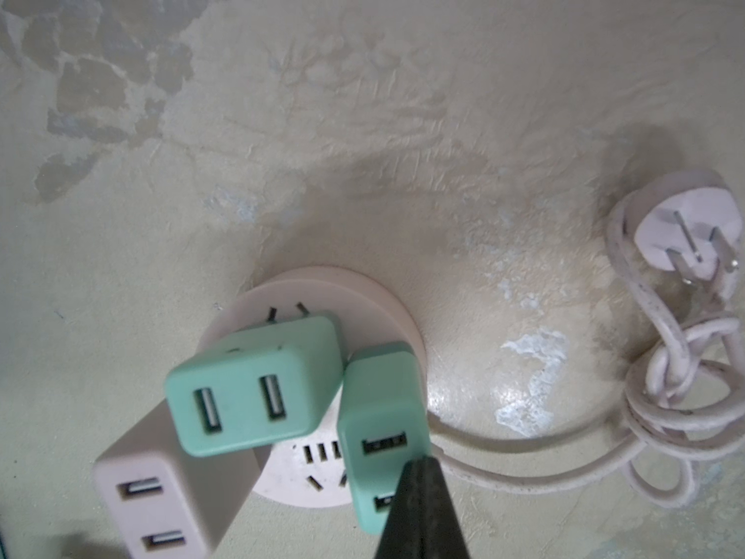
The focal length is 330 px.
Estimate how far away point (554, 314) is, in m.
0.166
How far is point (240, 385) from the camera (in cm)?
9.1
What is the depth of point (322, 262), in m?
0.161
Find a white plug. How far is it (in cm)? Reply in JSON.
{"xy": [681, 219], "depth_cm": 12.7}
